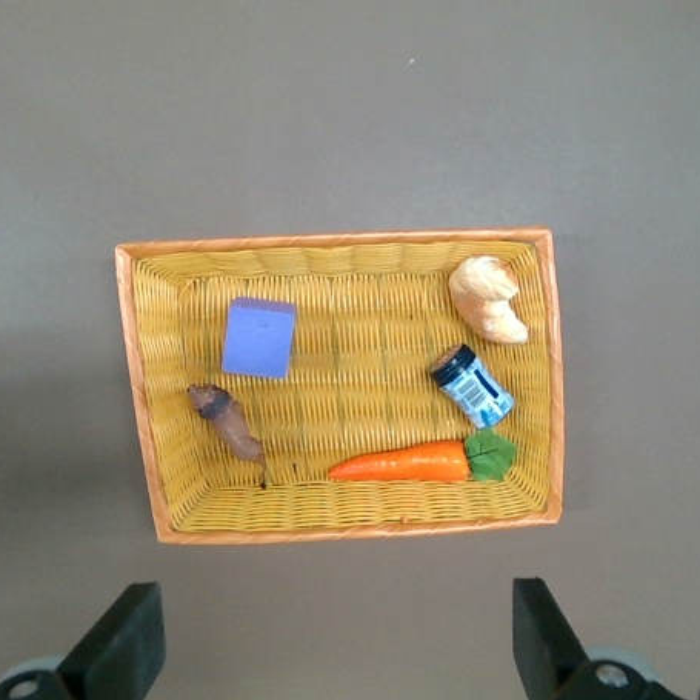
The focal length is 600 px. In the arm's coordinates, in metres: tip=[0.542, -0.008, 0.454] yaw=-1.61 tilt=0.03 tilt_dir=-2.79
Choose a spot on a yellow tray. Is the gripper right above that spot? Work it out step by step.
Yellow tray: at (146, 385)
Where the gripper would land: (358, 365)
Gap right in the picture ≈ -0.192 m
Gap up in the picture ≈ -0.007 m
Picture right, in the arm's axes = (cos(yaw), sin(yaw)) = (cos(-1.61), sin(-1.61)) = (-0.039, -0.999)
Picture up, in the arm's axes = (-sin(yaw), cos(yaw)) = (0.999, -0.039)
Move = gap right · picture right + gap up · picture up = -0.192 · (-0.039, -0.999) + (-0.007) · (0.999, -0.039) = (0.000, 0.192) m
Goal = tip + move = (0.542, -0.008) + (0.000, 0.192) = (0.542, 0.184) m
Length of the move = √(0.000² + 0.192²) = 0.192 m
Lined up (within 0.02 m)? 0.192 ≥ 0.02, so no
